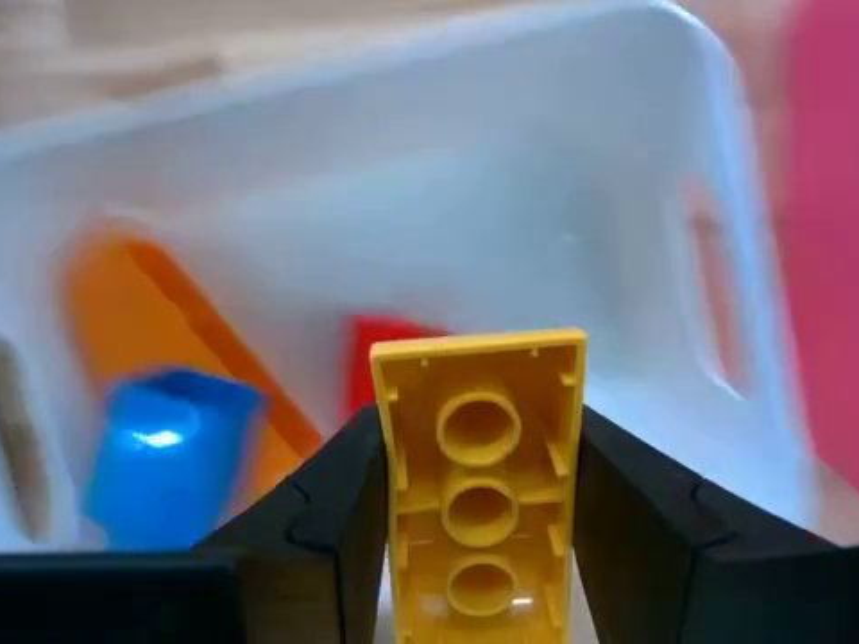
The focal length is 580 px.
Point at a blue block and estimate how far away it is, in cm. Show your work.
Position in the image: (169, 455)
Opposite edges: (100, 445), (236, 481)
Apparent span = sqrt((236 - 100)^2 + (481 - 445)^2) = 141 px
True span ≈ 3.7 cm
Depth = focal length * true span / apparent span = 580 * 3.7 / 141 = 15.2 cm
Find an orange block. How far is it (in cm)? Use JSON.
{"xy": [140, 313], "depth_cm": 17.9}
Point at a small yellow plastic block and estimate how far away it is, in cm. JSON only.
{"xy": [476, 482], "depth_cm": 9.1}
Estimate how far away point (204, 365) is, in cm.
18.0
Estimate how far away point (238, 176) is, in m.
0.212
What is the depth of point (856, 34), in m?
0.206
